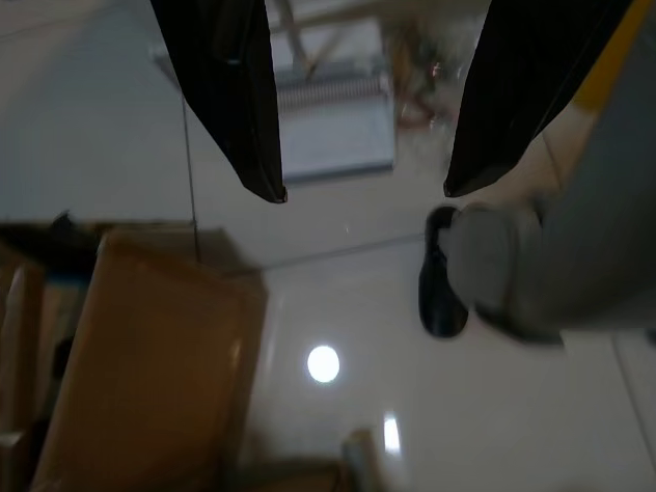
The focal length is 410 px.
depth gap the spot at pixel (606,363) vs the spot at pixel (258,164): 49.5 cm
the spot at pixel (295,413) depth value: 60.6 cm
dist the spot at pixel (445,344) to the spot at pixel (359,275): 16.0 cm
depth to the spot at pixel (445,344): 59.4 cm
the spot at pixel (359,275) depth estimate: 63.1 cm
